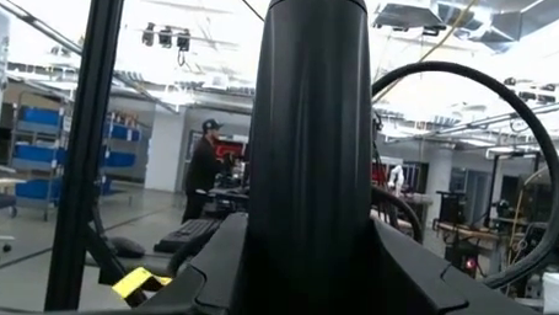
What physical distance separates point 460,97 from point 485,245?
1848 mm

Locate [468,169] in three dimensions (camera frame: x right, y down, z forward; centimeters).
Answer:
(250.3, 15.6, 525.8)

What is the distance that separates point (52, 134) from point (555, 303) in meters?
5.583

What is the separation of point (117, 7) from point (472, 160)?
5.497m

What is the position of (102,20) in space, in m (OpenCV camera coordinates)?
(-0.249, -0.193, 0.557)

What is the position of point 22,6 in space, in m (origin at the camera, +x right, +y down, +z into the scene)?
(-2.718, -1.592, 4.155)

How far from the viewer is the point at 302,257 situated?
0.290 feet

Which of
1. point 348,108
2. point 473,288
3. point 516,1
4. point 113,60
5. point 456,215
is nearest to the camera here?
point 473,288

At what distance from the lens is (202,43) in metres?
5.172

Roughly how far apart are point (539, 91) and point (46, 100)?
607.3 centimetres

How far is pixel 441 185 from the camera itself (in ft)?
17.560

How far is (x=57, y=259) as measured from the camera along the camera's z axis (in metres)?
0.538

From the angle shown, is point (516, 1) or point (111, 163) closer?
point (516, 1)

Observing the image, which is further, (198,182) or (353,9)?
(198,182)

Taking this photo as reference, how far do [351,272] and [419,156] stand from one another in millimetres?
5657

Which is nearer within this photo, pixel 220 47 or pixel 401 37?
pixel 401 37

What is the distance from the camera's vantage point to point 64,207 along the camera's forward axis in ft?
1.770

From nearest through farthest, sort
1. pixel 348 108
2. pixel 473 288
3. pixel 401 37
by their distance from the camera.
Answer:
pixel 473 288 < pixel 348 108 < pixel 401 37

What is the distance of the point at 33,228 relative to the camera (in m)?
4.778

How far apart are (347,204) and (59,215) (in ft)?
1.825

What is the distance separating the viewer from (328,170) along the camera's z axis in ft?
0.301

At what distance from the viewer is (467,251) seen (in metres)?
4.562

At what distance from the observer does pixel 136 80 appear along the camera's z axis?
5212 millimetres
